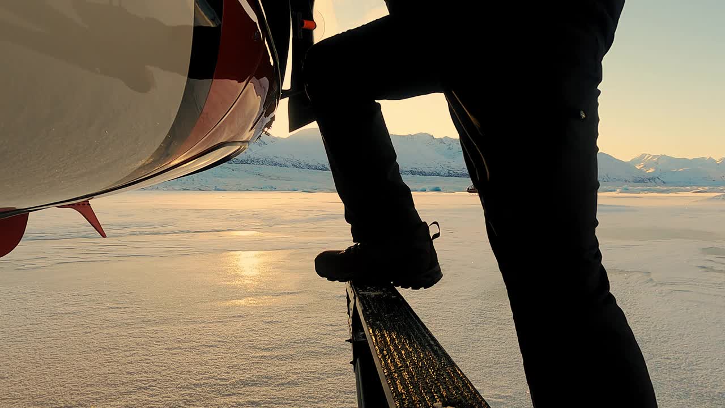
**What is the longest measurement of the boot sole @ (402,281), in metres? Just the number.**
0.303

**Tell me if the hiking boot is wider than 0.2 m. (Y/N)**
N

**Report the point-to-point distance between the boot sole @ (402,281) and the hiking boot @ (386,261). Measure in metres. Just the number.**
0.079

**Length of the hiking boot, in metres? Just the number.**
0.302

